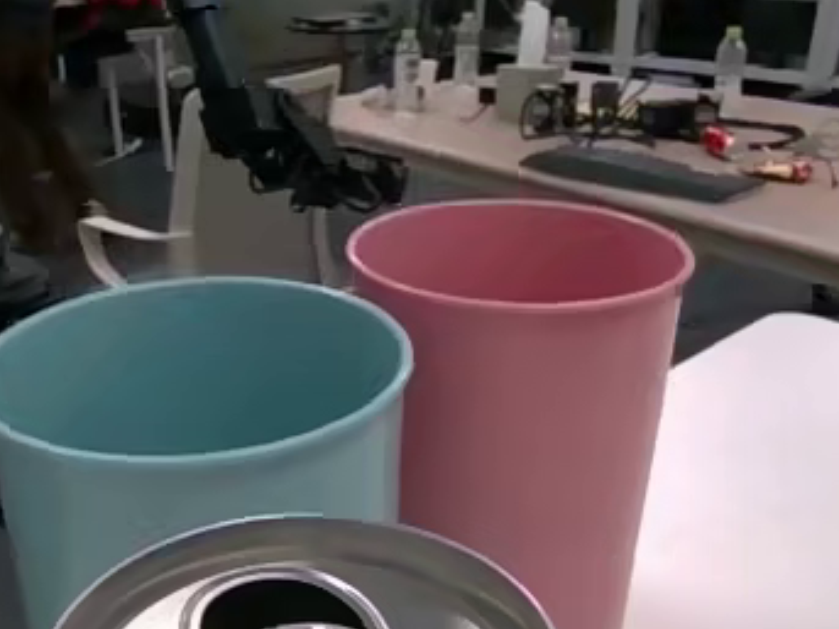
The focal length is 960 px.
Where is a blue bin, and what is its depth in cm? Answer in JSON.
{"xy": [101, 431], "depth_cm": 43.0}
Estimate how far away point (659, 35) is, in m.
7.061
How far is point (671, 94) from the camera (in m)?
2.537
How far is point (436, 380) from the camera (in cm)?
42.6
